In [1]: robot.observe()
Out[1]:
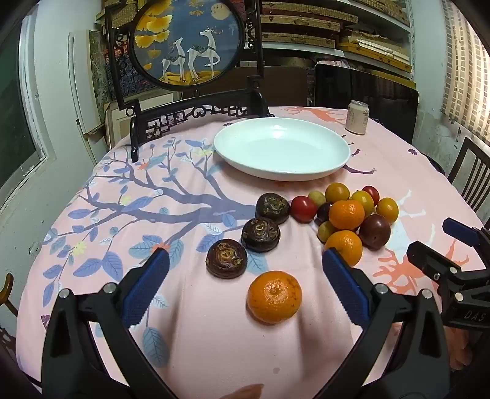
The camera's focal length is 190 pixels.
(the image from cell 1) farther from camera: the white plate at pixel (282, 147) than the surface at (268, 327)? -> yes
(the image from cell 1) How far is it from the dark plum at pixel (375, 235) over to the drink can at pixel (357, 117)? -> 40 cm
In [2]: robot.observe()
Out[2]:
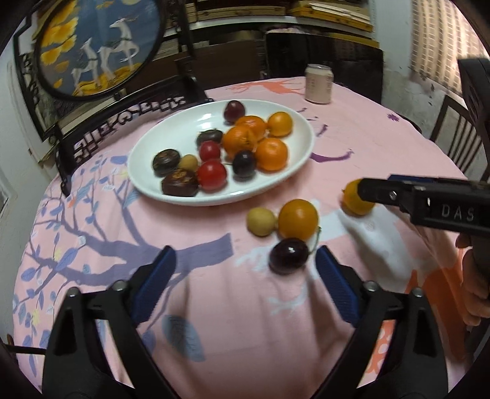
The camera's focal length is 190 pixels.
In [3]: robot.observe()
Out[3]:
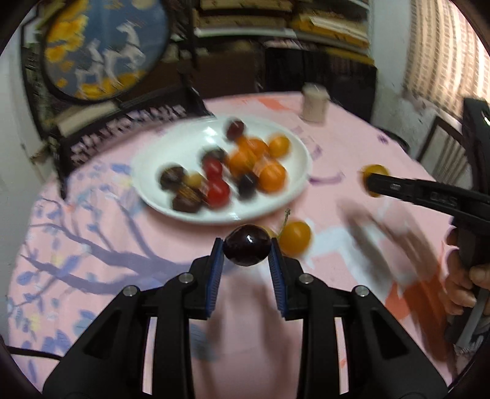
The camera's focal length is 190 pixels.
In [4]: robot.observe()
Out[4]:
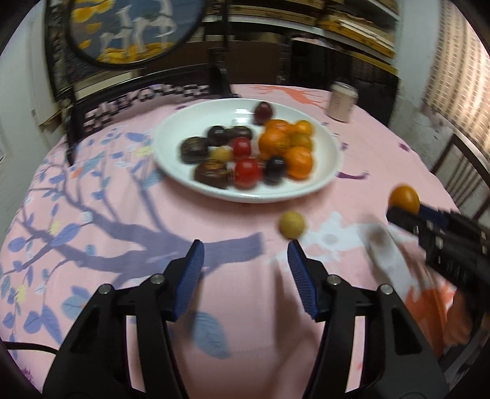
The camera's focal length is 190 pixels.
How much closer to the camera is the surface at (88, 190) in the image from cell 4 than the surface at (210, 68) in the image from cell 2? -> 71 cm
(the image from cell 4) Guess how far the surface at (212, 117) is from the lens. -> 31 cm
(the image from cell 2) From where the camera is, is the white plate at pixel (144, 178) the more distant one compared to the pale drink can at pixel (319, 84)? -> no
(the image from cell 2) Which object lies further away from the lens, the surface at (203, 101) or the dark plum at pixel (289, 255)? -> the surface at (203, 101)
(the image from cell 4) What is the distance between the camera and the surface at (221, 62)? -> 36 cm
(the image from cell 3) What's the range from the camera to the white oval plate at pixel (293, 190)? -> 20 cm
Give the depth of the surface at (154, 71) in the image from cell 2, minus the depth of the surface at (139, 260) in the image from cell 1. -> 64 cm
